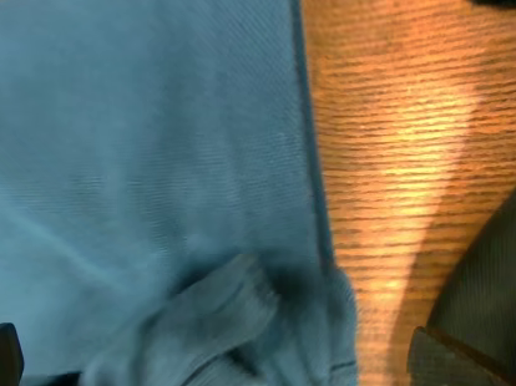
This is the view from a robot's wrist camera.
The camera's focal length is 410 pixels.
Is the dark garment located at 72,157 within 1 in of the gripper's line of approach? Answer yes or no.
no
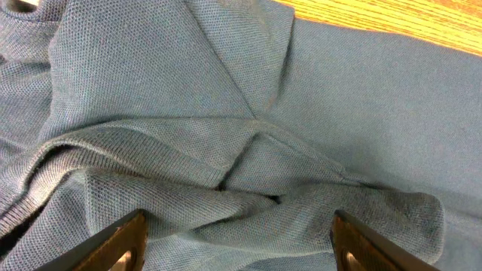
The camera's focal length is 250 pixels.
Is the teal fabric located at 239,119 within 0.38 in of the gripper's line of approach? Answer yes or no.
no
